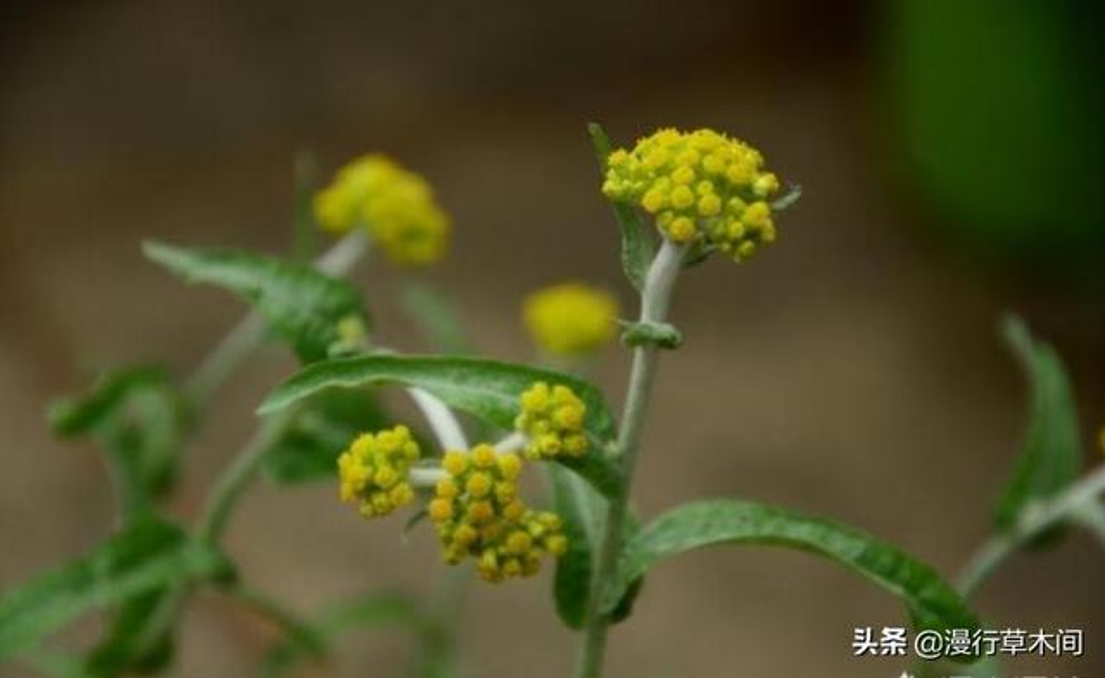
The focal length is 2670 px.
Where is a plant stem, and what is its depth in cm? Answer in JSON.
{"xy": [256, 325], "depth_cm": 36.8}
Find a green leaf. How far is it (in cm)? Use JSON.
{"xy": [461, 394], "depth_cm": 26.9}
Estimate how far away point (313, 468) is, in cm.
32.5
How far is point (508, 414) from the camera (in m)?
0.268
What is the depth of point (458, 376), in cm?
27.0
